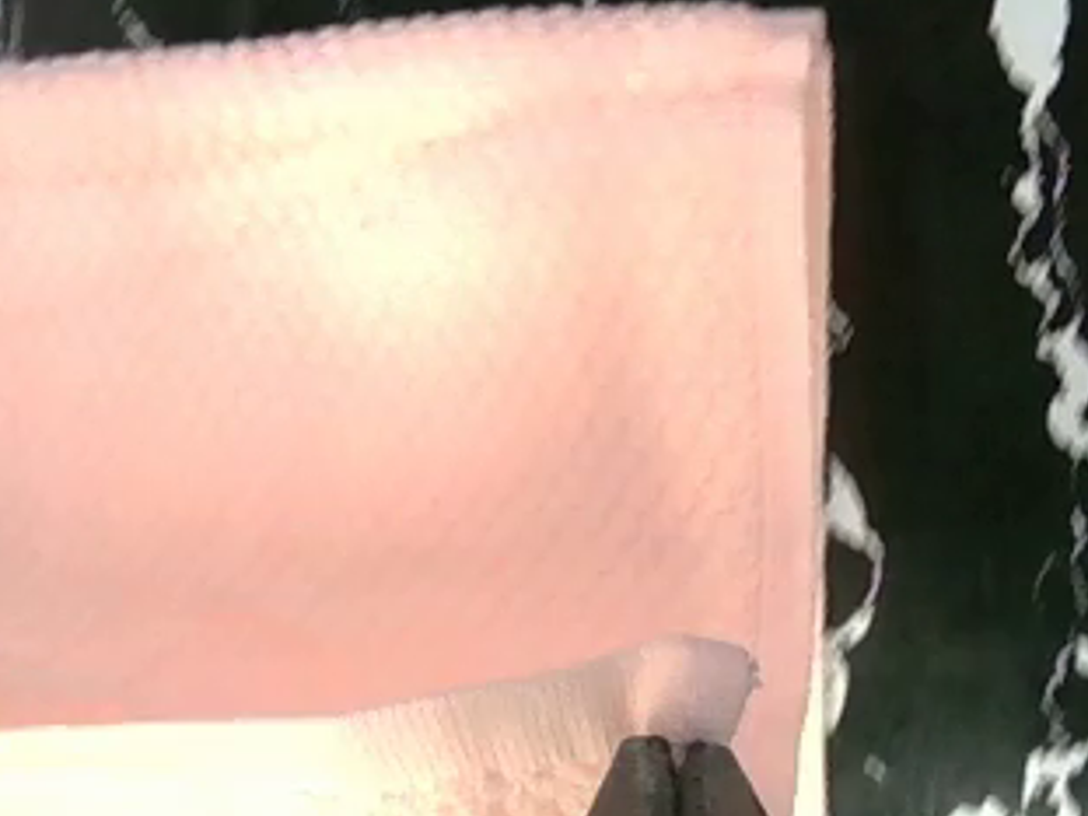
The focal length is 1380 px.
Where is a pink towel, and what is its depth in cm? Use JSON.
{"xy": [344, 372], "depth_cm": 20.6}
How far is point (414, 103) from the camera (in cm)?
19.7
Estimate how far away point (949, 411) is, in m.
0.21
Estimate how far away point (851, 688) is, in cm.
22.5
